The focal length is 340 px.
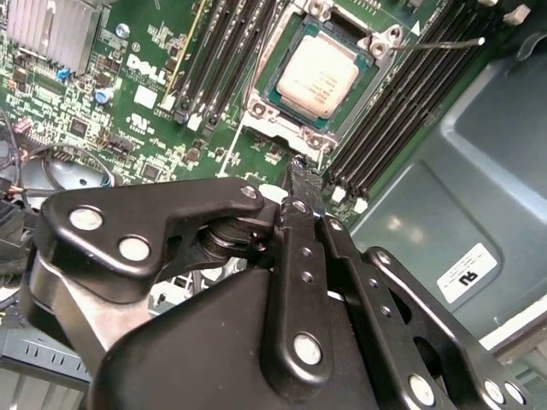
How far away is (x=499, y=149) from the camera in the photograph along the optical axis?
0.609 feet

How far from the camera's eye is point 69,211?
69mm

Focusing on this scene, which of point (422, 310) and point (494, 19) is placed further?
point (494, 19)

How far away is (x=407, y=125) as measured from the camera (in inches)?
9.33

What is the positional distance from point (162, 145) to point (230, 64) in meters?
0.08

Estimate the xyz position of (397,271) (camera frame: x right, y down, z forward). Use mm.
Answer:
(44, 24, 117)

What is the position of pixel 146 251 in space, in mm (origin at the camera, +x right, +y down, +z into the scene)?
(-26, 10, 70)

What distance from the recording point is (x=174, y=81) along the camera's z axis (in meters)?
0.21

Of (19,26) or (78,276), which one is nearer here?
(78,276)

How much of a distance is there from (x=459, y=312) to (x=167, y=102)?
20.1 cm

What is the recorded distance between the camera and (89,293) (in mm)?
67

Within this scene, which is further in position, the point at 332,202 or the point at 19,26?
the point at 332,202

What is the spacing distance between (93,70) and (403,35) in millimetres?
202

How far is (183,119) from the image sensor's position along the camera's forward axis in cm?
22.0

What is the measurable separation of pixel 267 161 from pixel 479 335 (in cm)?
17.0

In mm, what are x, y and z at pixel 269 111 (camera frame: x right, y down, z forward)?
(-2, -63, 232)

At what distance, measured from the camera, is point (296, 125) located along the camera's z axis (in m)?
0.23

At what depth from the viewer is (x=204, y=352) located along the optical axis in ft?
0.20

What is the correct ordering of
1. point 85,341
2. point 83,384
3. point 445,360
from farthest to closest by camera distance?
point 83,384, point 445,360, point 85,341

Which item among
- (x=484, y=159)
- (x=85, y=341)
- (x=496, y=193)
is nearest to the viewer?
(x=85, y=341)

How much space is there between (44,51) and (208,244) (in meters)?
0.19

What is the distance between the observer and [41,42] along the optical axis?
205 millimetres
